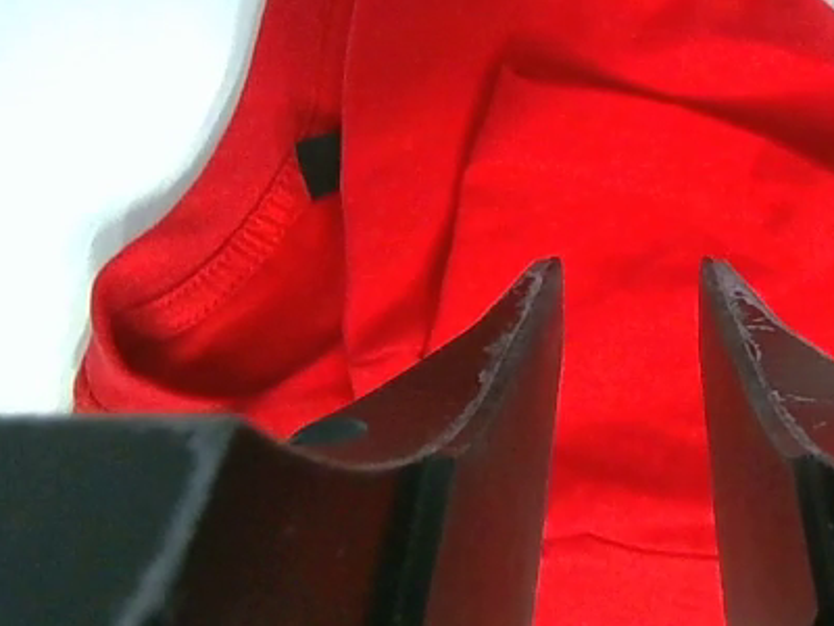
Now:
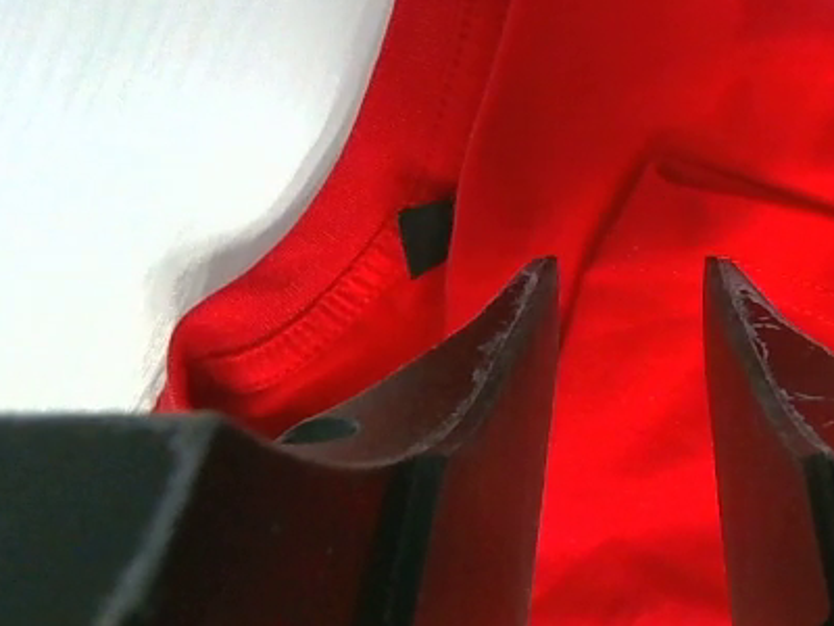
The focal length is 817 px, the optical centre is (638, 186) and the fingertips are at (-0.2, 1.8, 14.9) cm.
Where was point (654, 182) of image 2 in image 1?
[511, 85]
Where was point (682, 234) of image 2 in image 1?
[542, 131]
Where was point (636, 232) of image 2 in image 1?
[502, 132]
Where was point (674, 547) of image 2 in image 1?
[587, 437]
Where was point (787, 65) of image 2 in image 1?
out of view
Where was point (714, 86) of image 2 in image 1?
out of view
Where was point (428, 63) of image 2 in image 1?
[309, 7]
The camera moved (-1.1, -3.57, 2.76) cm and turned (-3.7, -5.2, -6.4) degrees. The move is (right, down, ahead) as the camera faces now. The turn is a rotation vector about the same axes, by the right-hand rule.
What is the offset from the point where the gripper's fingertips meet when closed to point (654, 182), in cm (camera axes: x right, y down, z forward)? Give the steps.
Match in image 1: (511, 85)
Lens distortion: small
With the camera's turn undone = (511, 85) rotated by (3.7, 5.2, 6.4) degrees = (600, 23)
Shift in y = 23 - 182 = -159 px
Pixels from centre = 23 - 186 = -163 px
Depth = (focal length * move down - pixels from centre * move ahead) / shift = (817 * (-3.57) - (-163) * 2.76) / (-159) = (-2916.69 - (-449.88)) / (-159) = -2466.81 / (-159) = 15.5 cm
Right of the camera = (x - centre x) * depth / focal length = (654 - 638) * 15.5 / 817 = 0.3 cm
Down from the camera = (y - centre y) * depth / focal length = (182 - 186) * 15.5 / 817 = -0.1 cm
Offset = (right, down, depth) - fingertips = (0.3, -0.1, 15.5) - (-0.2, 1.8, 14.9) = (0.5, -1.9, 0.6) cm
Between the fingers? no
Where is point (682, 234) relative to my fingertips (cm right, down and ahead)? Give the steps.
Match in image 1: (542, 131)
Lens distortion: small
With the camera's turn undone = (542, 131) rotated by (3.7, 5.2, 6.4) degrees = (626, 72)
Shift in y = 72 - 234 = -162 px
Pixels from centre = 72 - 186 = -114 px
Depth = (focal length * move down - pixels from centre * move ahead) / shift = (817 * (-3.57) - (-114) * 2.76) / (-162) = (-2916.69 - (-314.64)) / (-162) = -2602.05 / (-162) = 16.1 cm
Right of the camera = (x - centre x) * depth / focal length = (682 - 638) * 16.1 / 817 = 0.9 cm
Down from the camera = (y - centre y) * depth / focal length = (234 - 186) * 16.1 / 817 = 0.9 cm
Offset = (right, down, depth) - fingertips = (0.9, 0.9, 16.1) - (-0.2, 1.8, 14.9) = (1.1, -0.9, 1.2) cm
Between the fingers? maybe
